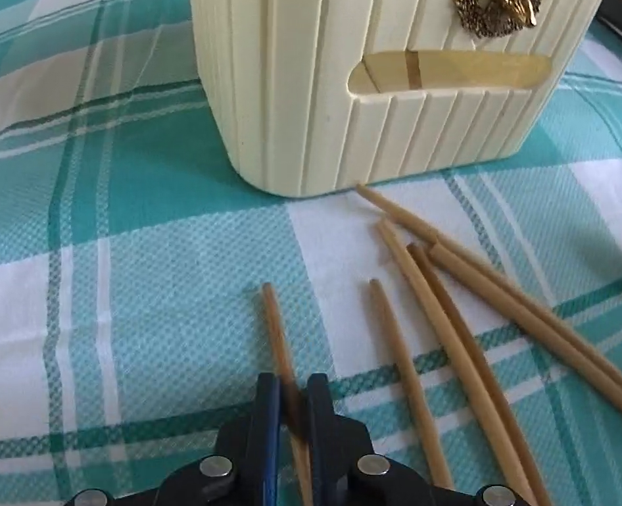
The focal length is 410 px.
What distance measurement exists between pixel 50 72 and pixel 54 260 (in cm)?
15.6

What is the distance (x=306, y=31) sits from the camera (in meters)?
0.101

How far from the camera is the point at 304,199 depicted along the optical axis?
16.5 cm

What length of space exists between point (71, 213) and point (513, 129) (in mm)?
205

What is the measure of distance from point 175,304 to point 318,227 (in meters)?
0.062

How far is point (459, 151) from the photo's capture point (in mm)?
174

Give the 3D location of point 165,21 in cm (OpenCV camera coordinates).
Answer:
(-10.0, -16.7, 24.2)

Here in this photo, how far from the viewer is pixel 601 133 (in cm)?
23.2

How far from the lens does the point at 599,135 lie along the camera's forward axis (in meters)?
0.229

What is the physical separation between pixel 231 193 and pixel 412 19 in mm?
98

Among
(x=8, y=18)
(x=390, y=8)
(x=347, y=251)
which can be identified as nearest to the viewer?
(x=390, y=8)

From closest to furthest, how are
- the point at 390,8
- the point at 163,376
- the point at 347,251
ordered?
the point at 390,8 → the point at 163,376 → the point at 347,251

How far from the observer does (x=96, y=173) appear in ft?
0.536

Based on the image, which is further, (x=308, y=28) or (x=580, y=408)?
(x=580, y=408)

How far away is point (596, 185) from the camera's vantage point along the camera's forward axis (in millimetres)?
199

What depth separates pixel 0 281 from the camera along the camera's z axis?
0.131 metres

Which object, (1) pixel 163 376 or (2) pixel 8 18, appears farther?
(2) pixel 8 18

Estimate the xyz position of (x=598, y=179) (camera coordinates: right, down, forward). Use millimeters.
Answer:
(178, -49, 202)

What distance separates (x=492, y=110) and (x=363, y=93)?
0.067 meters

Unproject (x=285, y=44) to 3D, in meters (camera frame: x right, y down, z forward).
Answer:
(-0.006, -0.060, 0.105)

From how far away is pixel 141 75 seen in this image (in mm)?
205

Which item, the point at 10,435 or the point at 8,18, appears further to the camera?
the point at 8,18
